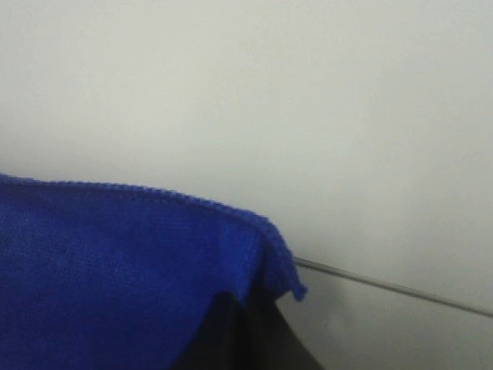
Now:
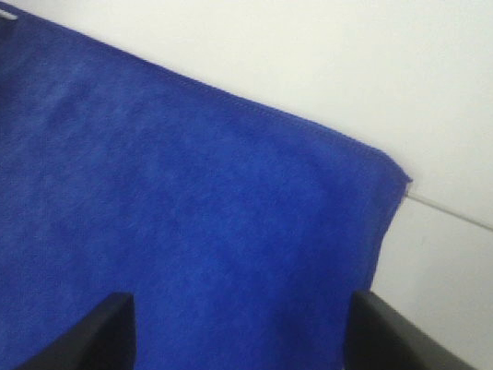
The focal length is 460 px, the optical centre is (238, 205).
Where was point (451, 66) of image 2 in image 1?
[326, 106]
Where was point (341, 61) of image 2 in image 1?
[203, 114]
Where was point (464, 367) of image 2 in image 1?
on the gripper
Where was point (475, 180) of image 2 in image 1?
[376, 231]
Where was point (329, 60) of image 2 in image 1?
[189, 114]
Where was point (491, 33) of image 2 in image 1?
[363, 67]
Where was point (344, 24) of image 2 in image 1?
[202, 74]
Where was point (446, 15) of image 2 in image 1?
[312, 53]
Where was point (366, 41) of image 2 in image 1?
[229, 89]
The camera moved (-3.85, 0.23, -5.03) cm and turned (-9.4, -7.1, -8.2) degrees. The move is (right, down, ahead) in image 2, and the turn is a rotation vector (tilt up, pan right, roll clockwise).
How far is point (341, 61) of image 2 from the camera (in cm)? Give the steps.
Same point in image 1: (203, 114)
Lens distortion: small
Corrected for the turn = (203, 114) rotated by (9.4, 7.1, 8.2) degrees = (279, 32)
Parallax in x = 279 − 341 = -62 px
Pixels from centre = 279 − 238 = 41 px
Depth = (focal length × move right − pixels from centre × move ahead) / parallax = (460 × (-3.85) − 41 × (-5.03)) / (-62) = (-1771 − (-206.23)) / (-62) = -1564.77 / (-62) = 25.2 cm
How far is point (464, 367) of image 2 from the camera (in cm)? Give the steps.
Same point in image 1: it moves with the camera, so can't triangulate
Estimated depth ≈ 8.2 cm
